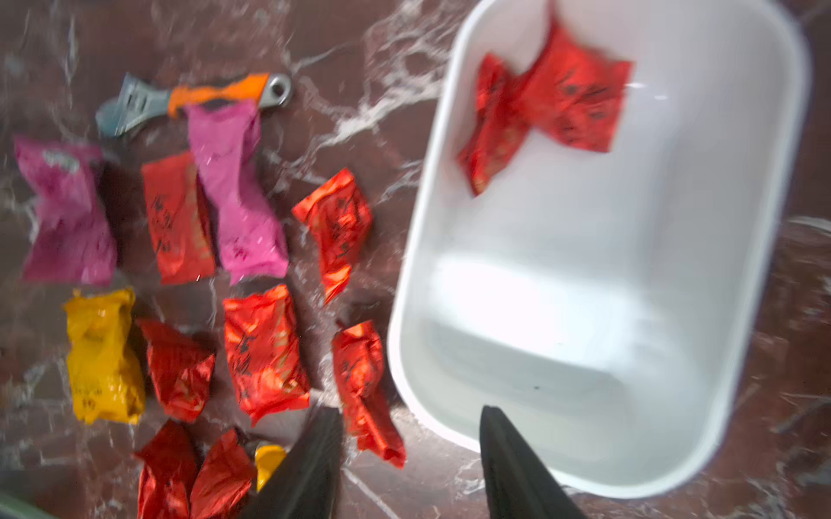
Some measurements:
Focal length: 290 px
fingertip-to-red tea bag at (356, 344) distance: 11.7 cm.
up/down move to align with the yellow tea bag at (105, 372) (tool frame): Down by 9.9 cm.
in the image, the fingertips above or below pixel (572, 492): Above.
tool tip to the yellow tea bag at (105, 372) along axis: 11.0 cm.
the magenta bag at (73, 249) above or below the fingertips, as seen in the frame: Above.
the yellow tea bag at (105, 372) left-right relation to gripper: Left.
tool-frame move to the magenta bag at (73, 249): Left by 29.1 cm / down by 2.0 cm / forward by 16.2 cm.
